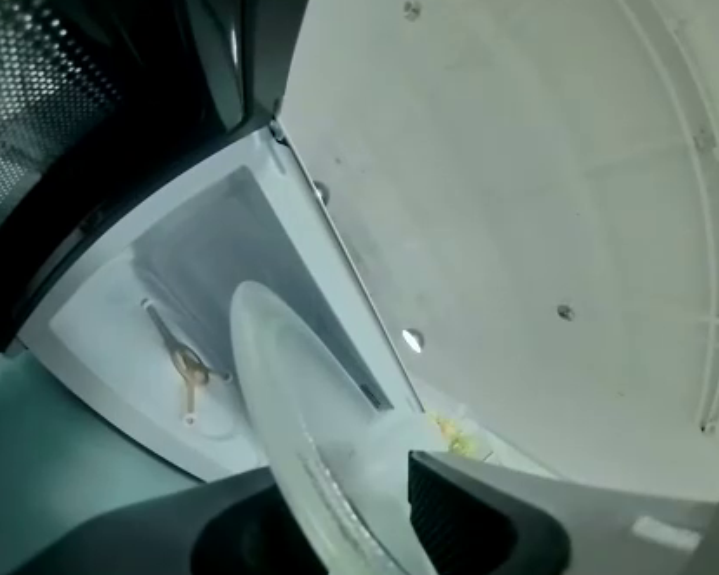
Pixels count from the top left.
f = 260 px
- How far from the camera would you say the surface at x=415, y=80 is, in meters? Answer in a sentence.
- In this image, the depth of the surface at x=415, y=80 is roughly 2.45m.
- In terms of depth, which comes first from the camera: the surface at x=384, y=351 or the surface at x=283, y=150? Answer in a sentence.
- Of the surface at x=384, y=351 and the surface at x=283, y=150, the shallower in depth is the surface at x=283, y=150.
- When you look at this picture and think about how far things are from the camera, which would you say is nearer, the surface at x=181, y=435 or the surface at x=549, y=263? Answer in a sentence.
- The surface at x=181, y=435 and the surface at x=549, y=263 differ in depth, and the closer of them is the surface at x=181, y=435.
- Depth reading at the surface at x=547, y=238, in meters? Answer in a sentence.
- The range from the camera to the surface at x=547, y=238 is 2.37m.
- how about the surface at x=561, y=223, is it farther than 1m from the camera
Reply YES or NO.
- YES
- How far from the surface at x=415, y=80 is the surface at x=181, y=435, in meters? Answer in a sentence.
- The estimated distance from the surface at x=415, y=80 to the surface at x=181, y=435 is 3.35m.
